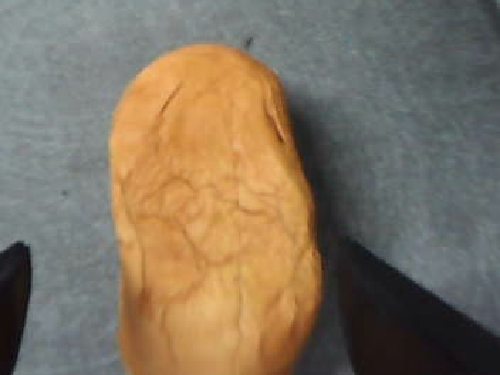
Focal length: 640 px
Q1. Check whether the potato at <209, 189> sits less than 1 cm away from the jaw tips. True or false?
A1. False.

